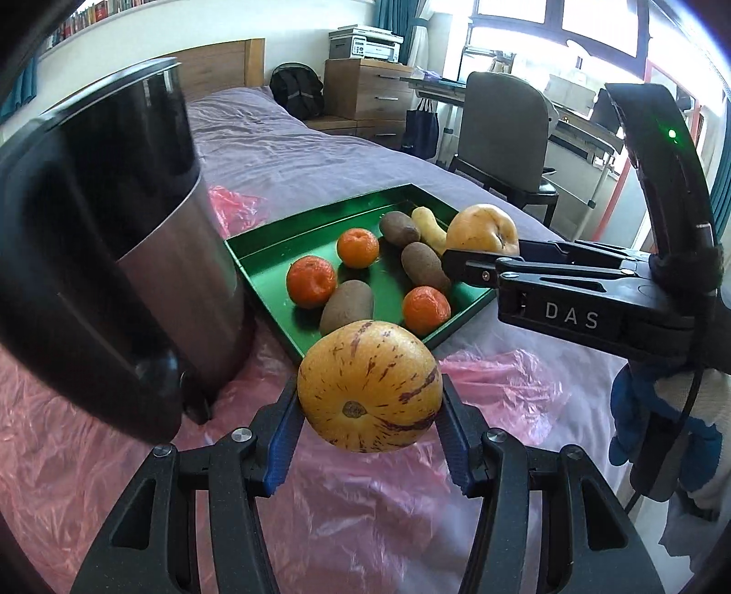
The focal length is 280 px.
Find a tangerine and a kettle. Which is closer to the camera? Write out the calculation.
Tangerine: pixel (310, 277), depth ≈ 24.2 cm
Kettle: pixel (163, 294), depth ≈ 12.6 cm
Depths: 12.6 < 24.2
Closer: kettle
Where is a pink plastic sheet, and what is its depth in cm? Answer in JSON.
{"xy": [346, 522], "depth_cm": 13.2}
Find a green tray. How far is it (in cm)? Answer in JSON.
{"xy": [265, 252], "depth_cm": 31.4}
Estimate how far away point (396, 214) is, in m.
0.337
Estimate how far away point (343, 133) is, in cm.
144.4
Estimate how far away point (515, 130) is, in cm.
78.6
